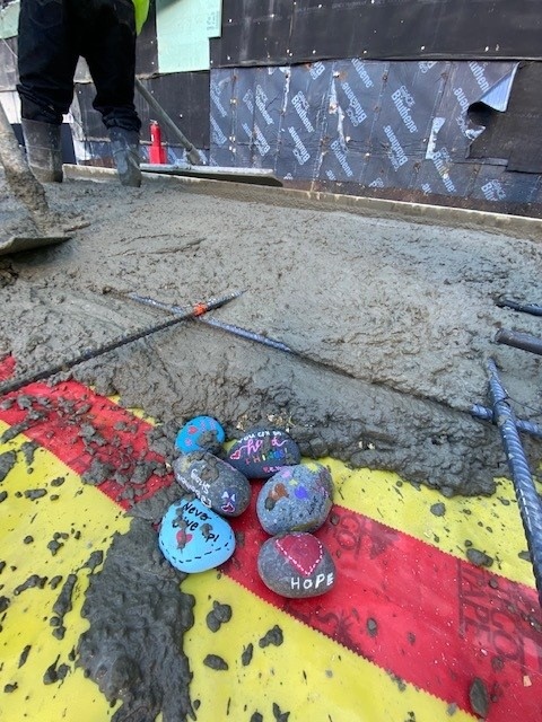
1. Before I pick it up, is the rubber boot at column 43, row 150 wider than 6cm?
Yes.
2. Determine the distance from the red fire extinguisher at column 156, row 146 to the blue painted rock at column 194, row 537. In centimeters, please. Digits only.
289.7
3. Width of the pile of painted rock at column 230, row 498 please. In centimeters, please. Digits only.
22.6
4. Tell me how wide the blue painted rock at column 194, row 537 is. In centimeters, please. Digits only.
8.7
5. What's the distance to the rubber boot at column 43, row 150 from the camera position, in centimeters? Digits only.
166.8
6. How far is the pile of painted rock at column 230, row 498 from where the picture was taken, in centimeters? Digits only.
61.7
